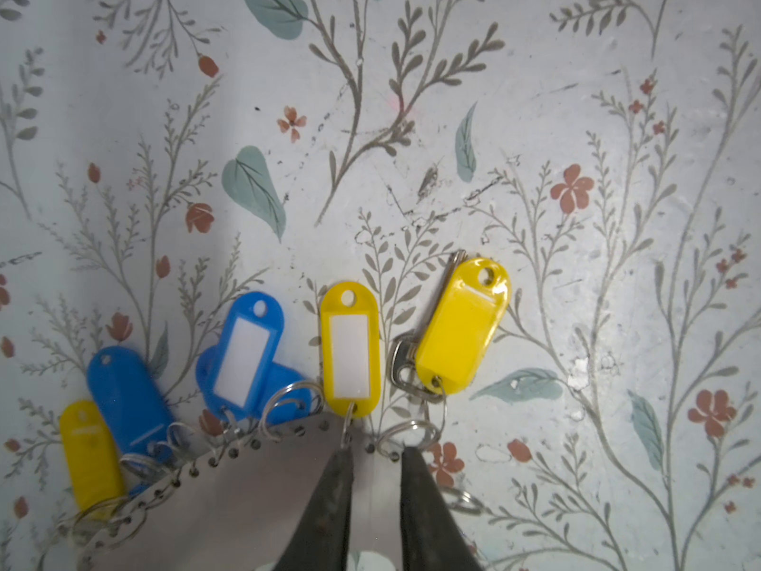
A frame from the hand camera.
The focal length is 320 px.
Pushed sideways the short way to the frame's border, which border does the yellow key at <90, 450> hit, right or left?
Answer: left
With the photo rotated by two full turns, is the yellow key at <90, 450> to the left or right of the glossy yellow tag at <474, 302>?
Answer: left
